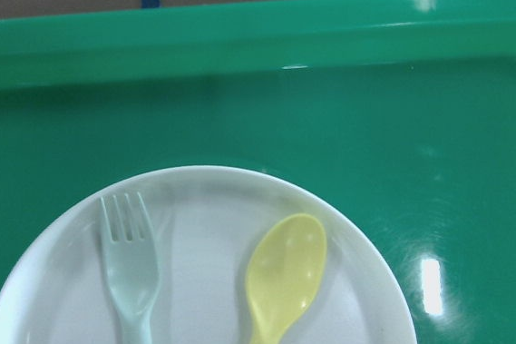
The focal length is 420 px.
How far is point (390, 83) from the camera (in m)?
0.199
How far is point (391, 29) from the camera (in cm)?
17.0
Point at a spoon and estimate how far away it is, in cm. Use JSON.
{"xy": [285, 270], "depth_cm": 19.0}
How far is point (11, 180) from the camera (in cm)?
19.6
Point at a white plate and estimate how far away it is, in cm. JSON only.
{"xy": [212, 212], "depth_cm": 19.4}
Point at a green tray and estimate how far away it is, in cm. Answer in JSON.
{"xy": [374, 101], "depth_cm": 19.9}
